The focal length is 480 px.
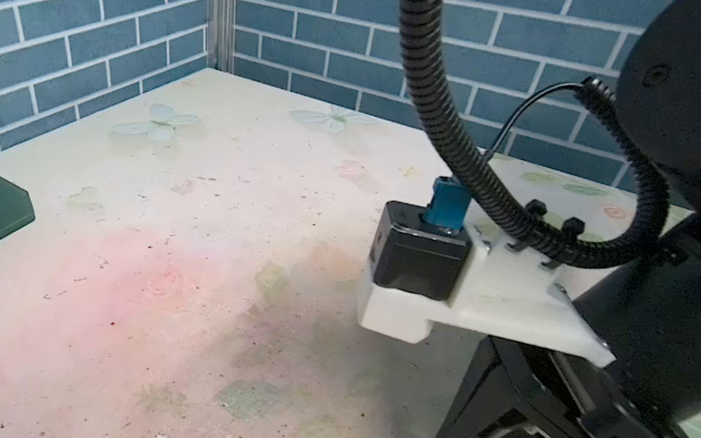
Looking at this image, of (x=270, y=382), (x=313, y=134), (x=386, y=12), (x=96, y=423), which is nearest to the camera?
(x=96, y=423)

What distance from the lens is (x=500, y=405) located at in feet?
0.745

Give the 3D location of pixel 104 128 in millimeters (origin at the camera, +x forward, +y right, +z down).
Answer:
(572, -315, -111)

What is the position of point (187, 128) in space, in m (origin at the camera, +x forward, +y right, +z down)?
(0.607, -0.213, -0.109)

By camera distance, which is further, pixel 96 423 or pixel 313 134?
pixel 313 134

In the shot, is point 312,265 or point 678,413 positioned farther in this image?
point 312,265

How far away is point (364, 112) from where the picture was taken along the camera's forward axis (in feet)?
2.377

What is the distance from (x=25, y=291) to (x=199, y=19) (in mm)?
584

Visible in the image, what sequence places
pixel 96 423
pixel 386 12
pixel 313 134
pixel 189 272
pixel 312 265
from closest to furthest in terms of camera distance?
pixel 96 423 < pixel 189 272 < pixel 312 265 < pixel 313 134 < pixel 386 12

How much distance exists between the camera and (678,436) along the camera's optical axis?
0.704 ft

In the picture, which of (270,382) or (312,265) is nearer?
(270,382)

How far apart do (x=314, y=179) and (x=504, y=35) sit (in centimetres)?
30.1

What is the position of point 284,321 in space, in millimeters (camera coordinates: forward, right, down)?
(362, -52, 75)

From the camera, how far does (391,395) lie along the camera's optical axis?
0.329 meters

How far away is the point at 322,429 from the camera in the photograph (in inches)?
11.53

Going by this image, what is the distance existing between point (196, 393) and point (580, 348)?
0.209 m

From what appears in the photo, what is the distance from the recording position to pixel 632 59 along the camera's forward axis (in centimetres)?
18.5

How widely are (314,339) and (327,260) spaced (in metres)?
0.094

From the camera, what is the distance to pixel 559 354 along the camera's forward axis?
22.0 centimetres

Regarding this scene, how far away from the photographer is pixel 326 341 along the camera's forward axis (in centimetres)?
35.6

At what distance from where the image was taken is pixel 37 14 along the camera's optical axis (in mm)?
521

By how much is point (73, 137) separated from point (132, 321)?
0.326 meters

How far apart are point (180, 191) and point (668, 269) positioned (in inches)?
15.68
